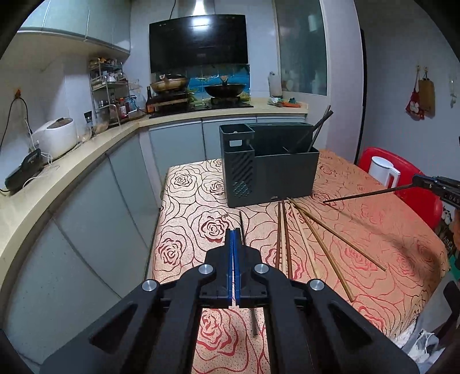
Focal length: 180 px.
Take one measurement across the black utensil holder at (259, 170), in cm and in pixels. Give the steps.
True span: about 16.7 cm
Edge pixels: (267, 124), (274, 201)
Apparent span = sqrt((274 - 267)^2 + (201 - 124)^2) = 77 px
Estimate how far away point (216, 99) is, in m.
1.273
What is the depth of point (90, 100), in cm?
88.2
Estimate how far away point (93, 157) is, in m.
0.529
